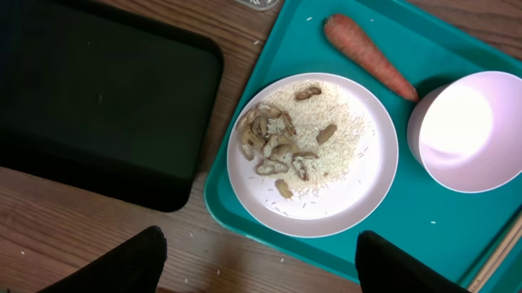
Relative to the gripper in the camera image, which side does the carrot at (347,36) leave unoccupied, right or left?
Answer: left
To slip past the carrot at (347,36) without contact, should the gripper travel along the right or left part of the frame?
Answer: left
